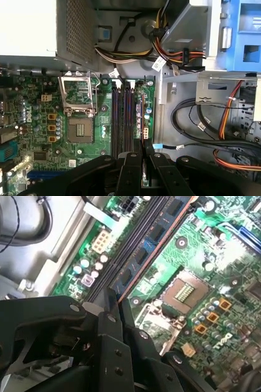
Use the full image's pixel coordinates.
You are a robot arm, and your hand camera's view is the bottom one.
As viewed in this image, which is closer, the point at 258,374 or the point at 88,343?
the point at 88,343

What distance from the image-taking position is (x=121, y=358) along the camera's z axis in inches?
3.50

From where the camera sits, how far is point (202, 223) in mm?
244

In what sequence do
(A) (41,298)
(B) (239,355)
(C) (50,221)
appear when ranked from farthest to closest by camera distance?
(B) (239,355) → (C) (50,221) → (A) (41,298)

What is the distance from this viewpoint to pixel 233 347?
313 mm

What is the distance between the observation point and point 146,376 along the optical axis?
0.308ft

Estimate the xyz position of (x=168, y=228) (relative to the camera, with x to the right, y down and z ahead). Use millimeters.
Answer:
(22, -39, 156)

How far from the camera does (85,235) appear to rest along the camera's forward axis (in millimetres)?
236

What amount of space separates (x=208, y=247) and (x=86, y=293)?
0.129 m

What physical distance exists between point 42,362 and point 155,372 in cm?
4.8

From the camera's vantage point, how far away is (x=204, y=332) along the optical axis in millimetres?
296

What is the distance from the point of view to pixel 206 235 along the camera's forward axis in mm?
249

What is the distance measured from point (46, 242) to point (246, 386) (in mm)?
253

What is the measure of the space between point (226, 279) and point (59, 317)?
8.63 inches

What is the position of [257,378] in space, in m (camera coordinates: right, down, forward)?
(0.129, 0.086, 0.260)

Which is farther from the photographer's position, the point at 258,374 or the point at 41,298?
the point at 258,374

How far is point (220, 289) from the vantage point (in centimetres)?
27.6
